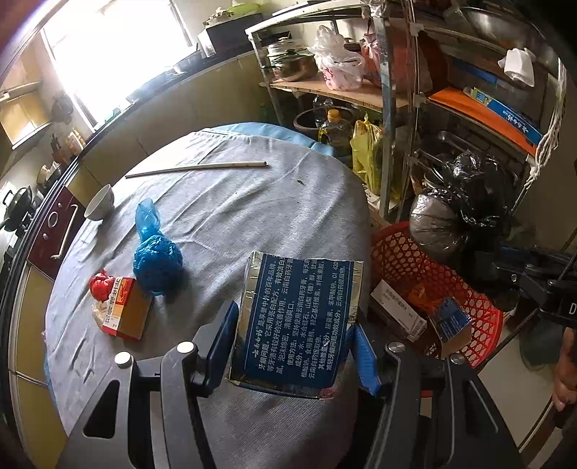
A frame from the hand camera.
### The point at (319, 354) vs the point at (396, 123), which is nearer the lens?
The point at (319, 354), I think.

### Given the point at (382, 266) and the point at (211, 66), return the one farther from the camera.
I think the point at (211, 66).

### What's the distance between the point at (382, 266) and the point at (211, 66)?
About 1.522 meters apart.

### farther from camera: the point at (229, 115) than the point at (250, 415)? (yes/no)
yes

